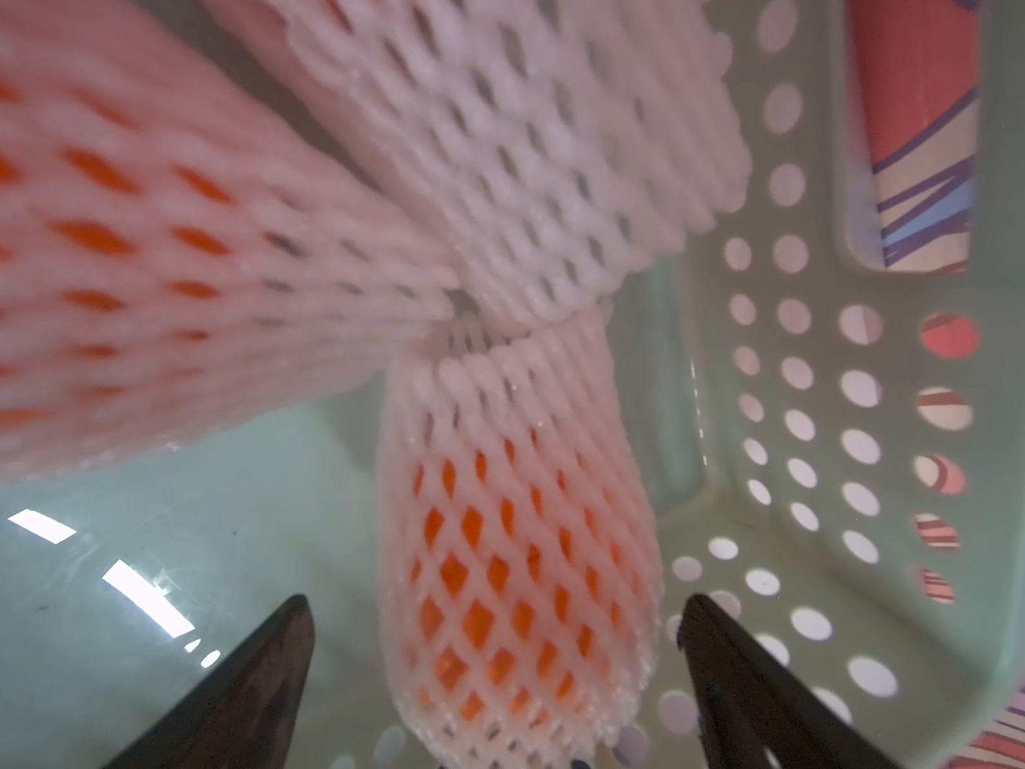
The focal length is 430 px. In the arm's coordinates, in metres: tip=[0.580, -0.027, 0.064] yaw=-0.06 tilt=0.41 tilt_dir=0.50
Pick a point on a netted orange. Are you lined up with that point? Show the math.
Netted orange: at (519, 566)
Spot straight below the gripper: (496, 621)
Offset right in the picture ~ 0.000 m
Offset up in the picture ~ 0.024 m
Picture right, in the arm's axes = (cos(yaw), sin(yaw)) = (cos(-0.06), sin(-0.06)) = (0.998, -0.060)
Picture up, in the arm's axes = (-sin(yaw), cos(yaw)) = (0.060, 0.998)
Move = offset right * picture right + offset up * picture up = 0.000 * (0.998, -0.060) + 0.024 * (0.060, 0.998) = (0.001, 0.024) m
Goal = tip + move = (0.580, -0.027) + (0.001, 0.024) = (0.581, -0.003) m
Distance to move = sqrt(0.001**2 + 0.024**2) = 0.024 m
Lined up (within 0.02 m)? 0.024 >= 0.02, so no
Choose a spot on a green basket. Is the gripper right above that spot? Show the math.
Green basket: at (810, 413)
Spot straight below the gripper: (496, 621)
Offset right in the picture ~ 0.090 m
Offset up in the picture ~ 0.035 m
Picture right, in the arm's axes = (cos(yaw), sin(yaw)) = (cos(-0.06), sin(-0.06)) = (0.998, -0.060)
Picture up, in the arm's axes = (-sin(yaw), cos(yaw)) = (0.060, 0.998)
Move = offset right * picture right + offset up * picture up = 0.090 * (0.998, -0.060) + 0.035 * (0.060, 0.998) = (0.092, 0.030) m
Goal = tip + move = (0.580, -0.027) + (0.092, 0.030) = (0.672, 0.003) m
Distance to move = sqrt(0.092**2 + 0.030**2) = 0.097 m
Lined up (within 0.02 m)? 0.097 >= 0.02, so no
